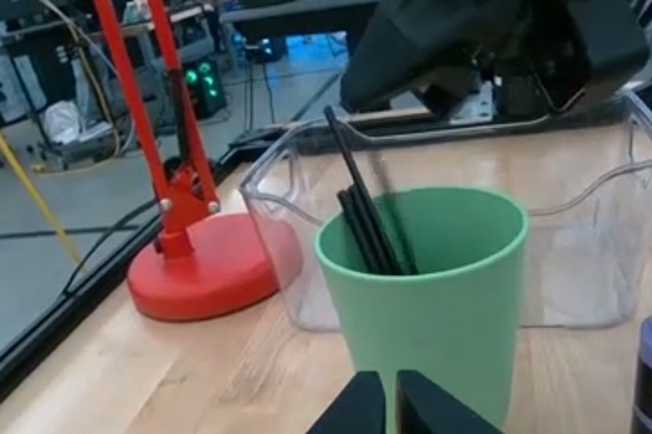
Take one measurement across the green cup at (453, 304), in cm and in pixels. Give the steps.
True span: about 7.4 cm
Edge pixels: (346, 341), (520, 282)
Span in pixels = sqrt((520 - 346)^2 + (341 - 282)^2) = 184 px
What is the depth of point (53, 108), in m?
4.435
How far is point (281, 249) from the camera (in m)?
0.382
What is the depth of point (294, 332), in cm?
41.6
